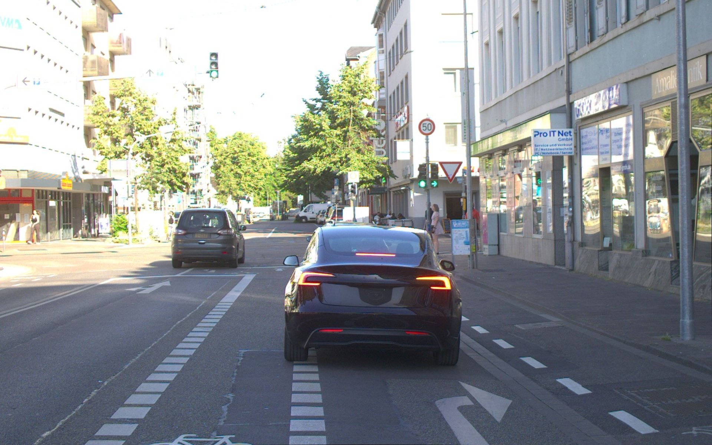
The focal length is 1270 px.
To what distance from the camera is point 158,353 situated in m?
14.5

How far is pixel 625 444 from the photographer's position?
8.87 m

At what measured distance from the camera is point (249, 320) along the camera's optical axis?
19.2 metres

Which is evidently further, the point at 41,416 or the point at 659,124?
the point at 659,124

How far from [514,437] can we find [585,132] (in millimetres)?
20530

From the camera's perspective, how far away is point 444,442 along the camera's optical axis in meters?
8.86

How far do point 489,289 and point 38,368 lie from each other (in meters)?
14.4

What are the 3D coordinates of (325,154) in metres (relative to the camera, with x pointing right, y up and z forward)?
(-1.73, 3.80, 76.57)

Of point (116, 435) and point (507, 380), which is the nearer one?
point (116, 435)

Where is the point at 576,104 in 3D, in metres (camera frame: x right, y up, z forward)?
(5.23, 2.66, 29.84)

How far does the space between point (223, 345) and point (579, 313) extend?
19.2 feet

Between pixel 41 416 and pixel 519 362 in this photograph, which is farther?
pixel 519 362

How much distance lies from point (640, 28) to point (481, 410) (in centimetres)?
1509

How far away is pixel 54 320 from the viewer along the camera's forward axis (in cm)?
1950

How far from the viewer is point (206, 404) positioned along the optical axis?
34.3ft

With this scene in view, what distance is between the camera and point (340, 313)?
1223cm

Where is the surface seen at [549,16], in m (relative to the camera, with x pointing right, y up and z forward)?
(5.24, 5.37, 34.00)

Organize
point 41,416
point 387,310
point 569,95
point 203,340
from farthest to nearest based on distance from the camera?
point 569,95
point 203,340
point 387,310
point 41,416

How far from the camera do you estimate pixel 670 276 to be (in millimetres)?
22295

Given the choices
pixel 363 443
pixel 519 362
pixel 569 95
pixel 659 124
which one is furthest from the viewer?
pixel 569 95

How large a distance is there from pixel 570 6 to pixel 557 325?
611 inches

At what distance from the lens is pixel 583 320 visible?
57.8 ft

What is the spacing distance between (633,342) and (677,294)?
7154 millimetres
